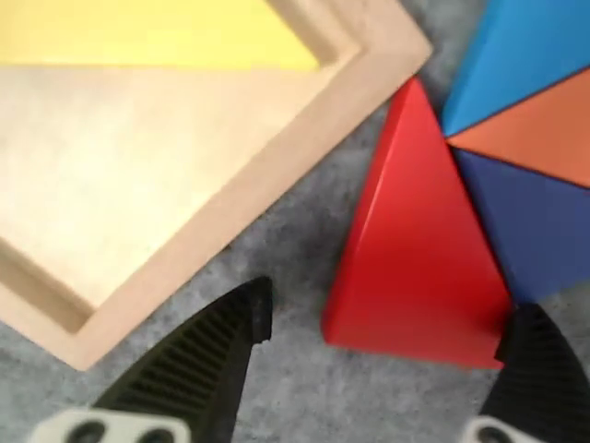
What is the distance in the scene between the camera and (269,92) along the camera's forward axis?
9.6 centimetres

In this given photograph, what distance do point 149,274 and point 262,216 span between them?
0.033 m

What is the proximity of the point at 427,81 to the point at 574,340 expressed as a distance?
90mm

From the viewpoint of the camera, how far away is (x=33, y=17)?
0.086 metres

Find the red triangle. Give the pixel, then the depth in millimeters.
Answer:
[416,240], 105 millimeters

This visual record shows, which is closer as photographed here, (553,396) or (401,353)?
(553,396)

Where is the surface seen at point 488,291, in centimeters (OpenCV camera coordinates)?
(4.9, 1.9, 11.2)

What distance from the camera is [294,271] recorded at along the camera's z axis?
11.7 cm

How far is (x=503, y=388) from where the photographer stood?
84mm

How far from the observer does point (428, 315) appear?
11.4 centimetres

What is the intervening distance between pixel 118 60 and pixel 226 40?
24 mm

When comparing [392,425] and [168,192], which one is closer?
[168,192]

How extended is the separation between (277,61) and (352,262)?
0.169 ft

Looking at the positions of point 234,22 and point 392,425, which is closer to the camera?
point 234,22

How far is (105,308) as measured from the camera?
0.113 m

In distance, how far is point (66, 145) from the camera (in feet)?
0.333

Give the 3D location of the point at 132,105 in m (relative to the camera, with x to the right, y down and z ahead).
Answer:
(-0.040, -0.027, 0.098)

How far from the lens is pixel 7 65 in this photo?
93mm
